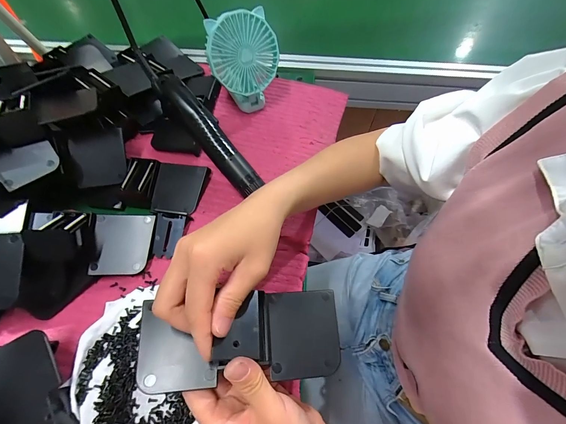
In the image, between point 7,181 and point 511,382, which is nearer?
point 511,382

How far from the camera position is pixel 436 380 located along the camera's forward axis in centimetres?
25.9

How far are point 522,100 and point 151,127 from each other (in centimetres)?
46.0

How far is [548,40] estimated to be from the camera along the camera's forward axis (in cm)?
73.6

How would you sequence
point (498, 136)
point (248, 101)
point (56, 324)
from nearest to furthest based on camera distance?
1. point (498, 136)
2. point (56, 324)
3. point (248, 101)

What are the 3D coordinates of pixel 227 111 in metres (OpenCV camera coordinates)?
(-0.090, -0.164, 0.464)

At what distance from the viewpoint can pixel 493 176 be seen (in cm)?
22.2

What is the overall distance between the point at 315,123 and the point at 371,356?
1.216 ft

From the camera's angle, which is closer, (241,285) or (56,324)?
(241,285)

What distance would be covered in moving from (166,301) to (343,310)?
1.301 feet

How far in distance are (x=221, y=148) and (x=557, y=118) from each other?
0.311 meters

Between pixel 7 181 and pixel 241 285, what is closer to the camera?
pixel 241 285

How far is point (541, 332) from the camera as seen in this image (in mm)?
170

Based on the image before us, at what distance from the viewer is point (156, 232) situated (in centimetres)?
34.1

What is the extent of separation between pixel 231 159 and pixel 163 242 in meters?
0.132

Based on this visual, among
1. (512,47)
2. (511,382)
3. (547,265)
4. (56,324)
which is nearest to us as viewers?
(547,265)

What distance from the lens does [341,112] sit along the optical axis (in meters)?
0.468

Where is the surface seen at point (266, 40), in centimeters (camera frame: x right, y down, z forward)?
(-2.3, -24.2, 40.1)

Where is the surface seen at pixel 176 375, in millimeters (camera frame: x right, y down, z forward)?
(-80, 124, 209)

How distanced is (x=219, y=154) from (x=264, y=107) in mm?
157

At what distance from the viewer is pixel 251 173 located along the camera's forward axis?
1.167 ft

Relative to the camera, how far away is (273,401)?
199 mm

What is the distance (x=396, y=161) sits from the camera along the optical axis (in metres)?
0.318
